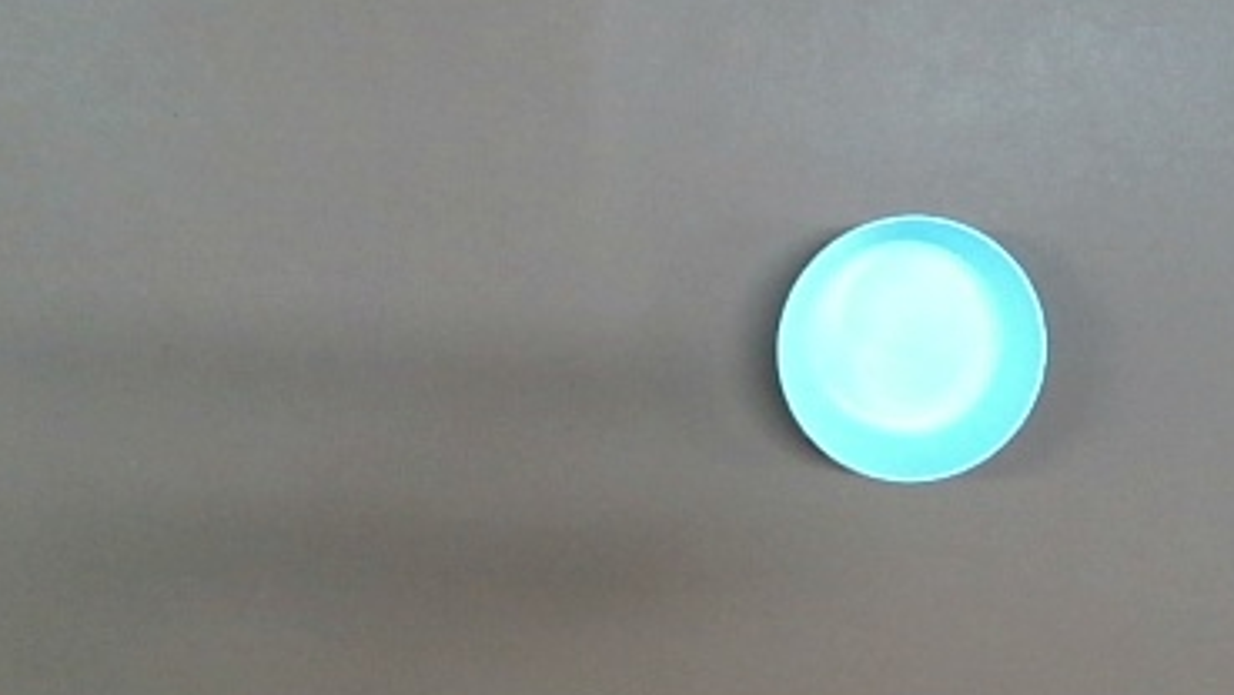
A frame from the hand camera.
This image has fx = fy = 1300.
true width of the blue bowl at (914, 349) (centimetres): 12.4
